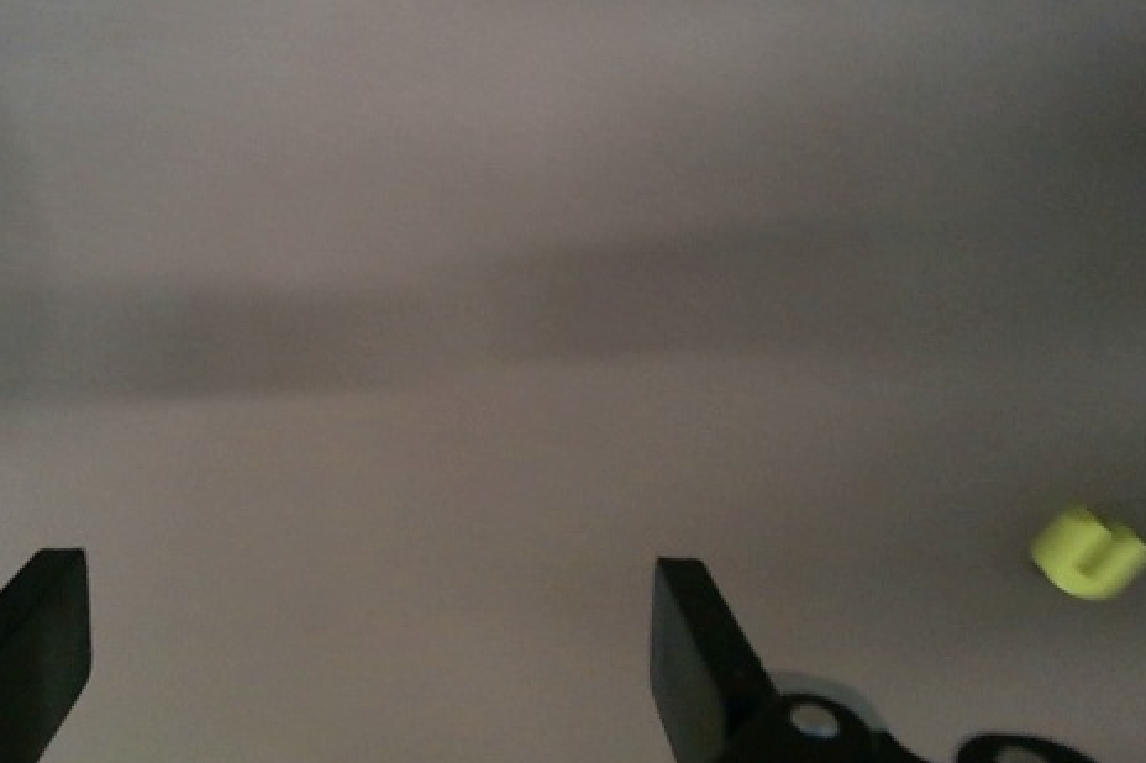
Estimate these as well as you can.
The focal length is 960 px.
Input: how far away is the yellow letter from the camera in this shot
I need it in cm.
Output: 27.7
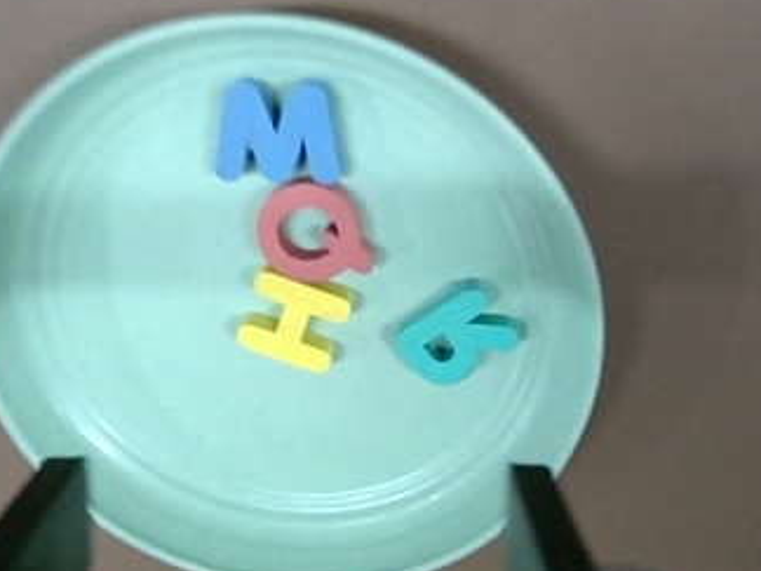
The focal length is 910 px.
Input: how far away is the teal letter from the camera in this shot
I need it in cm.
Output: 29.0
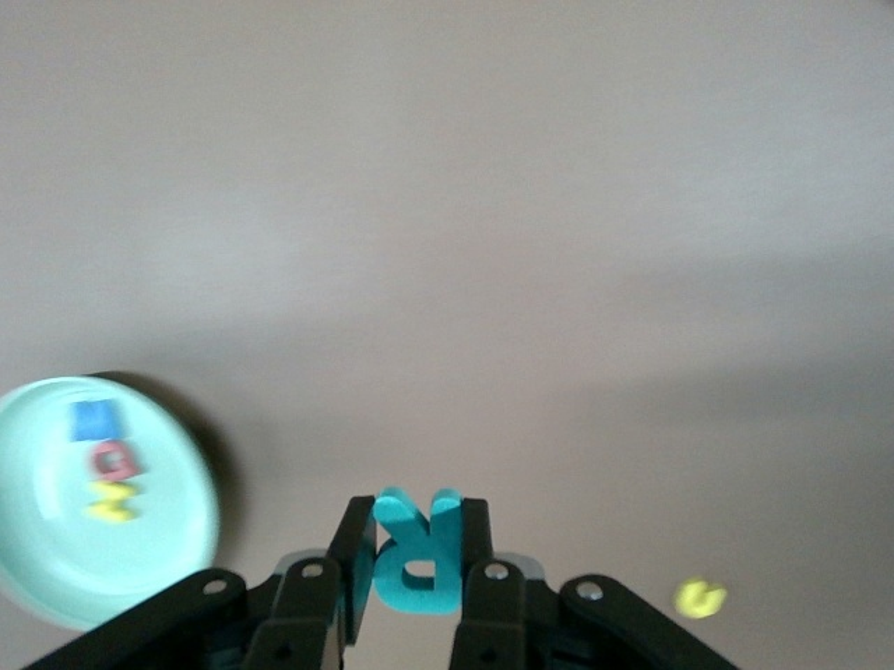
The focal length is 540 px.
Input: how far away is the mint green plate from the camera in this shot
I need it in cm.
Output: 41.8
